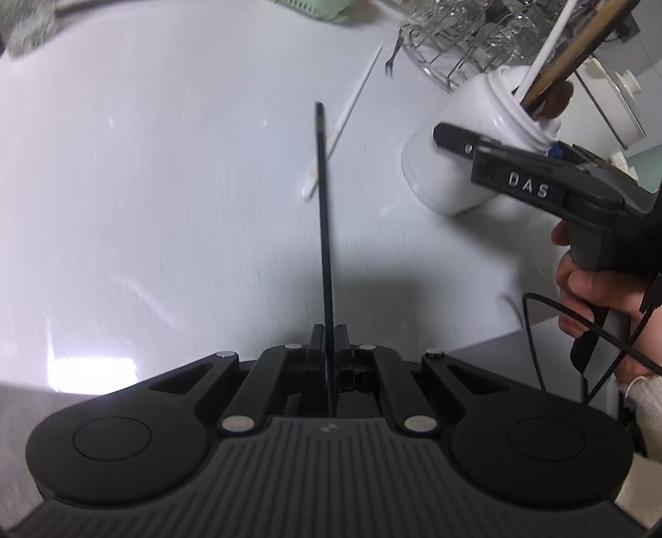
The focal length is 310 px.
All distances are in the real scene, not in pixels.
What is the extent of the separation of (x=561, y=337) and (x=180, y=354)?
0.370 meters

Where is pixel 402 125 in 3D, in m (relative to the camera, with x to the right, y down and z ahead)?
(0.069, -0.130, 0.274)

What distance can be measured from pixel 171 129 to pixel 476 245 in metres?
0.270

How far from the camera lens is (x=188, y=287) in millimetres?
171

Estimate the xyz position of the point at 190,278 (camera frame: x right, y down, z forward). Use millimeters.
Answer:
(-83, 11, 173)

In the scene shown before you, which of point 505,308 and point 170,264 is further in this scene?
point 505,308

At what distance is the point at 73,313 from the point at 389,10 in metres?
0.543

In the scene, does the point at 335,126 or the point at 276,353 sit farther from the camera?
the point at 335,126

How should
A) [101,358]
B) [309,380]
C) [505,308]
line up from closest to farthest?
[309,380]
[101,358]
[505,308]

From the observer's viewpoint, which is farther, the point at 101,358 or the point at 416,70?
the point at 416,70

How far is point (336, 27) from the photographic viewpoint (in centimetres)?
29.8

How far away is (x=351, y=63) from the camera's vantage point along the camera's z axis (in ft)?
0.923

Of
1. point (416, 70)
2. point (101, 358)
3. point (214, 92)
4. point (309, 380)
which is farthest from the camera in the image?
point (416, 70)

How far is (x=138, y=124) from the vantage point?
0.187 m

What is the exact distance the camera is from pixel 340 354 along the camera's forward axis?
0.358 feet

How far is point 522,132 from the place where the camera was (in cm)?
16.0

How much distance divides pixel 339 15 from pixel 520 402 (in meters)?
0.434

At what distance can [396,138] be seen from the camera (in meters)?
0.265

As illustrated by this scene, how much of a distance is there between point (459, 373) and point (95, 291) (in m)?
0.193

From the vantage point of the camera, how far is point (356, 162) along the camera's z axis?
0.786 feet

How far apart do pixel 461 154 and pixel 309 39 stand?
22.1 cm

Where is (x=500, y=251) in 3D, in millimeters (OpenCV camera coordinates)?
(165, -9, 271)

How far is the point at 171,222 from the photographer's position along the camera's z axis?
0.178m
